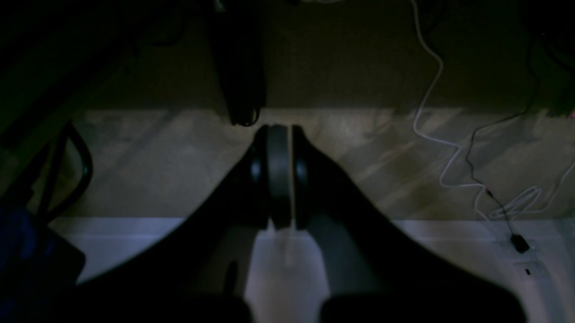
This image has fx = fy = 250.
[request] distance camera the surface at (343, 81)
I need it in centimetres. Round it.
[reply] 63 cm.
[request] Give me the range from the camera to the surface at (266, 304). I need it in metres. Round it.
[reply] 0.88 m.
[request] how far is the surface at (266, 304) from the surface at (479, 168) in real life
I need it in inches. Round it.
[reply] 36 in.
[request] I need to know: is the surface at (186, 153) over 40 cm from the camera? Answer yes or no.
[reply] Yes.
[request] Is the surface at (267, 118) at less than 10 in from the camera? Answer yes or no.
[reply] No.
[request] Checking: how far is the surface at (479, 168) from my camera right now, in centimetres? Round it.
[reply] 88 cm.
